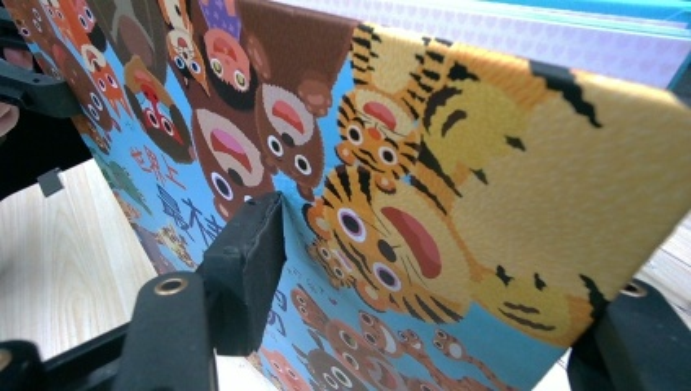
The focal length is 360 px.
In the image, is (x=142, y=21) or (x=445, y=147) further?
(x=142, y=21)

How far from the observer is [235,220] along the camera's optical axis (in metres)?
0.083

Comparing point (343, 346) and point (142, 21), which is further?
point (343, 346)

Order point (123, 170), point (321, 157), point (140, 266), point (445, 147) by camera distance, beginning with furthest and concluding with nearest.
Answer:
point (140, 266) > point (123, 170) > point (321, 157) > point (445, 147)

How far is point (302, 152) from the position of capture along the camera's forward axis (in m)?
0.081

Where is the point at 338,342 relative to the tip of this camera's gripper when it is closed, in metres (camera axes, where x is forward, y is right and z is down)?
(0.020, -0.011, 0.049)

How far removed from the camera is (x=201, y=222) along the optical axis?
172mm

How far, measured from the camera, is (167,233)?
22.1 cm

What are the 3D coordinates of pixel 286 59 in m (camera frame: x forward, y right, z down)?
(0.070, -0.012, -0.027)

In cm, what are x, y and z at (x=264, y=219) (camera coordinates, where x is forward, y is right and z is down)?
(8.3, -1.9, 0.6)

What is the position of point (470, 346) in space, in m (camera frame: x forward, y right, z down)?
(0.077, 0.027, 0.033)

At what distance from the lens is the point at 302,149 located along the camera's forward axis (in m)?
0.080

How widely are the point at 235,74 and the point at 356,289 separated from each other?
0.062 meters

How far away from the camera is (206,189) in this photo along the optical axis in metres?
0.142

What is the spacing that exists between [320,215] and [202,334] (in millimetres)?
42

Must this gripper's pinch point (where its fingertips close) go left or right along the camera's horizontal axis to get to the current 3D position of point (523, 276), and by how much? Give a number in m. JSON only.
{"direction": "right", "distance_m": 0.021}

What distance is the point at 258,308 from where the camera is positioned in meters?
0.076

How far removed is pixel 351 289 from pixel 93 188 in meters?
0.445

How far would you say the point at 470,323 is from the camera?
0.074m

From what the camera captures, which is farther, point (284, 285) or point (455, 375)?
point (284, 285)

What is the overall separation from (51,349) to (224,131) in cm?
32.3

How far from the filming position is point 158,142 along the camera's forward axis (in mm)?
152

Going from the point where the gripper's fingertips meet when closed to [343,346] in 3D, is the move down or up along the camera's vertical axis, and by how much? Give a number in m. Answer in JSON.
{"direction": "down", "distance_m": 0.049}

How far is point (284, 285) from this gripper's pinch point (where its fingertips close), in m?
0.051

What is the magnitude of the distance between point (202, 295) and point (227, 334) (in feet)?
0.050

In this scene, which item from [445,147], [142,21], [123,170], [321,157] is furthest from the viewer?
[123,170]

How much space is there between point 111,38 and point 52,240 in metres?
0.360
